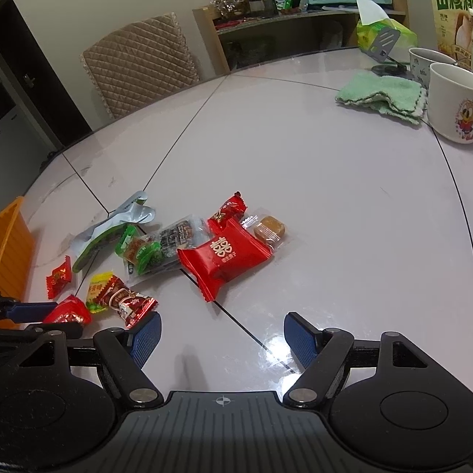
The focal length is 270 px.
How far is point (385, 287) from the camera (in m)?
0.177
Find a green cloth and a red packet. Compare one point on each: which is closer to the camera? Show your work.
Green cloth: at (398, 97), depth ≈ 26.3 cm
Red packet: at (234, 251), depth ≈ 20.6 cm
Comparison: 20.6 < 26.3
Closer: red packet
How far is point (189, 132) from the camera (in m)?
0.389
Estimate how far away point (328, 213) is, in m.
0.230
